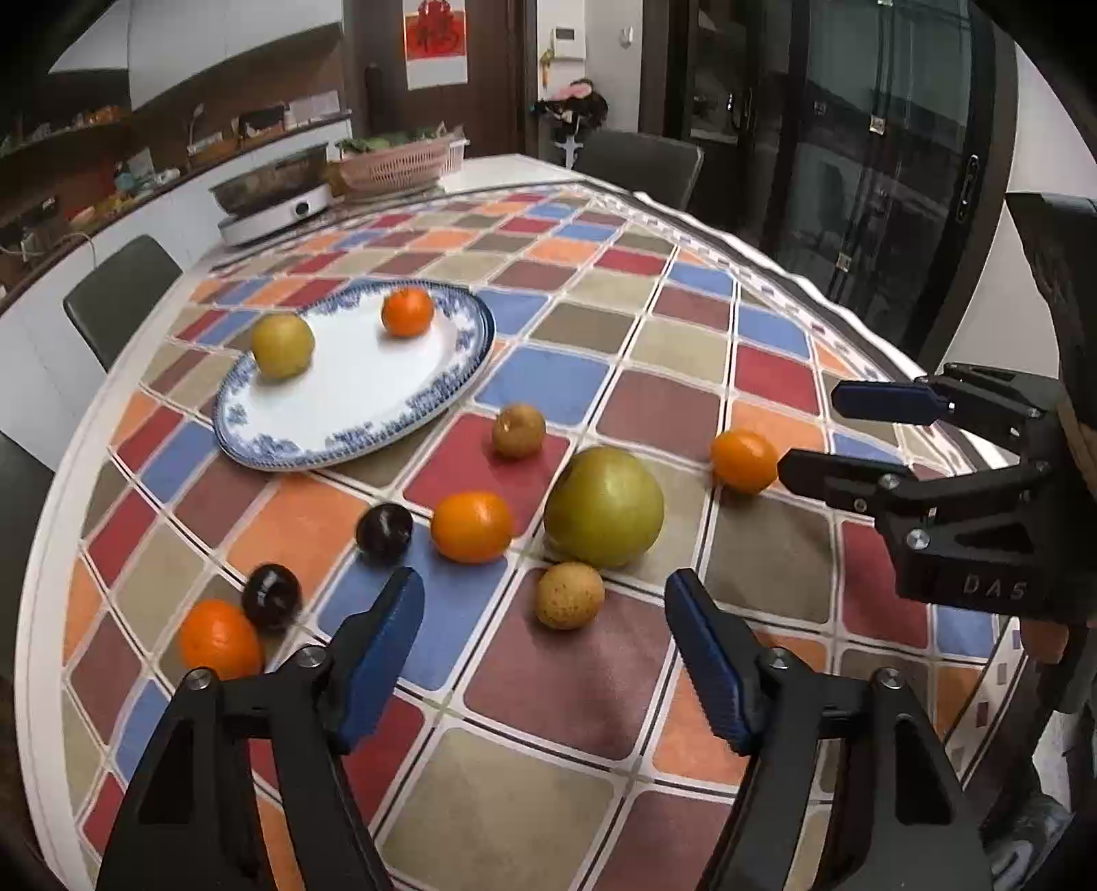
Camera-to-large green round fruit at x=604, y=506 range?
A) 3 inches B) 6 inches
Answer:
B
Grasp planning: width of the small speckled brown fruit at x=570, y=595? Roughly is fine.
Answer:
1 inch
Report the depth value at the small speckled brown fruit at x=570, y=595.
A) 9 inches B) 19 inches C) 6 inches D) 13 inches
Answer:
C
